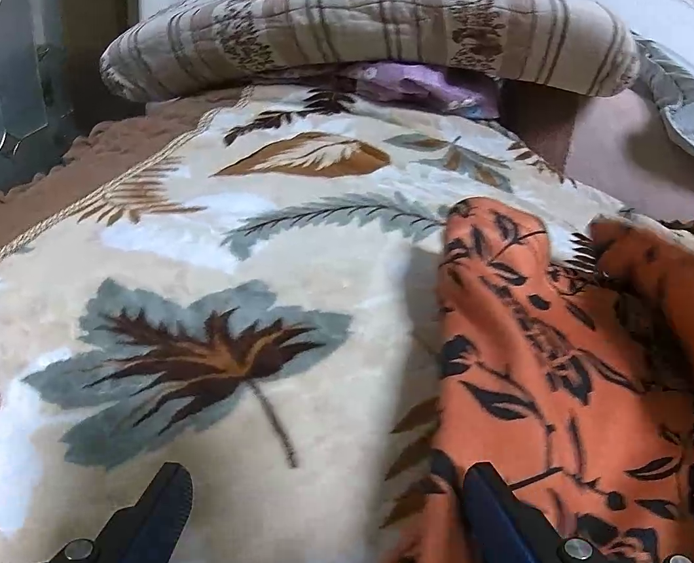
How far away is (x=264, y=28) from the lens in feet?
1.404

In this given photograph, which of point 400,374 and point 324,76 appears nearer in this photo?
point 400,374

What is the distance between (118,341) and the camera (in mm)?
179

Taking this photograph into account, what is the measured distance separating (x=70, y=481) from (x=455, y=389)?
15.8cm

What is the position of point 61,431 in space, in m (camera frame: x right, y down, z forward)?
(-0.123, 0.059, 0.132)

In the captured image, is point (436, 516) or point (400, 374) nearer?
point (436, 516)

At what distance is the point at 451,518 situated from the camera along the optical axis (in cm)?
10.0

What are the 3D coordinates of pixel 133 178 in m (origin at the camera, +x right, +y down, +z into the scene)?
(-0.201, -0.108, 0.341)

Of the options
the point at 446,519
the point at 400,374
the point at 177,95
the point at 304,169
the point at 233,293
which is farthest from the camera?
the point at 177,95

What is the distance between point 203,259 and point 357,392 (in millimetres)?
136

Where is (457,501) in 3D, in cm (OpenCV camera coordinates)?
(3.5, 6.5, 10.4)

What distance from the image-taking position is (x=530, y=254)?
8.86 inches

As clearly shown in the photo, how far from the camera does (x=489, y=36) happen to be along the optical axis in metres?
0.398

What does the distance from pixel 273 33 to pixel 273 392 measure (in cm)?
45.7

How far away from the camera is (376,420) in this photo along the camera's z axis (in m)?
0.168

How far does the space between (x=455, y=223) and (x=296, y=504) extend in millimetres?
170

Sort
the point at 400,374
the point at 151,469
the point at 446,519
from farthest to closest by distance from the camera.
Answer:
1. the point at 400,374
2. the point at 151,469
3. the point at 446,519

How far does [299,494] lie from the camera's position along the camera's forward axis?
134 mm

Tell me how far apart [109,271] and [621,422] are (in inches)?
12.13

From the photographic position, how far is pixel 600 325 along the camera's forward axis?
0.721 ft

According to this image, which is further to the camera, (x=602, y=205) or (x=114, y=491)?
(x=602, y=205)

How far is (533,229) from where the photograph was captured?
0.776 ft

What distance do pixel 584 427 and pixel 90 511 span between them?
213 mm
